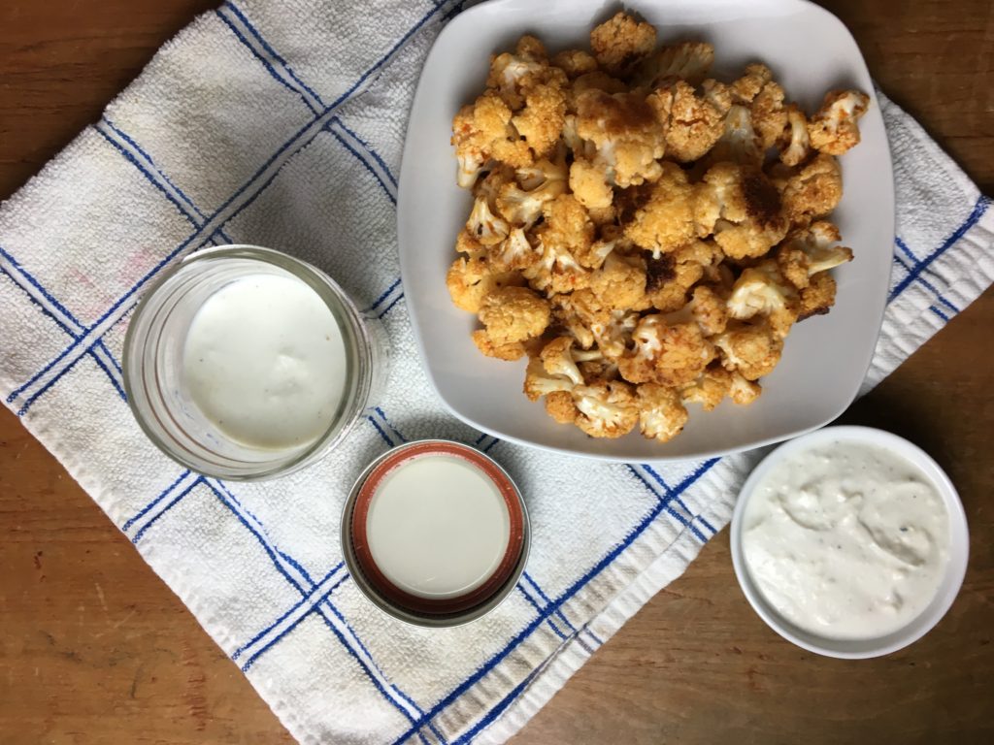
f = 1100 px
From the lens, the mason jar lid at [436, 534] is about 42 cm away.
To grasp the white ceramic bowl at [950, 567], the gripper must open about 9 cm.
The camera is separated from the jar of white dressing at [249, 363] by 38 cm.
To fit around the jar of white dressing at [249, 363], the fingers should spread 8 cm.
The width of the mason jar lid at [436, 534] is 7 cm.
